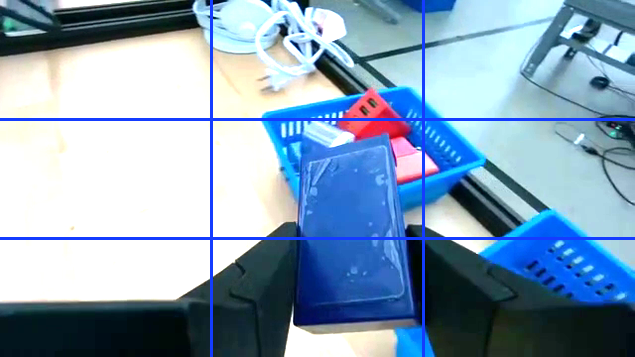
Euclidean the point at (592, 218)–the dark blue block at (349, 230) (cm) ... 181
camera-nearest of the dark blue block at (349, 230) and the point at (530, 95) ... dark blue block at (349, 230)
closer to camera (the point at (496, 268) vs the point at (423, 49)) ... point at (496, 268)
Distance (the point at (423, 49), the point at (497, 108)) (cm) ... 76
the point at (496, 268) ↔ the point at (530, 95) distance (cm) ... 249
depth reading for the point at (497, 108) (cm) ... 196
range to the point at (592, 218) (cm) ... 143
